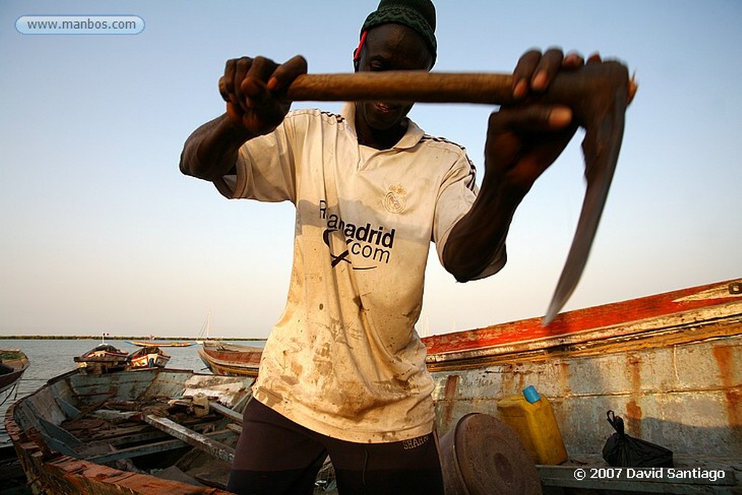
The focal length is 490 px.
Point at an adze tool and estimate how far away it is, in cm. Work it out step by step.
Position in the image: (569, 90)
Endpoints: (302, 75), (614, 161)
Size in the image = √((614 - 302)² + (161 - 75)²) = 324 px
Physical size ≈ 49.4 cm
Depth = focal length × physical size / size in the image = 490 × 49.4 / 324 = 74.7 cm
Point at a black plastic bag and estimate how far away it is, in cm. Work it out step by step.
Position in the image: (632, 449)
Endpoints: (609, 438), (672, 466)
Size in the image = √((672 - 609)² + (466 - 438)²) = 69 px
Physical size ≈ 26.3 cm
Depth = focal length × physical size / size in the image = 490 × 26.3 / 69 = 186.8 cm
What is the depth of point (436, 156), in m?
1.228
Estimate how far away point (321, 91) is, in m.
0.886
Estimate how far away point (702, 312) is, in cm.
214.8
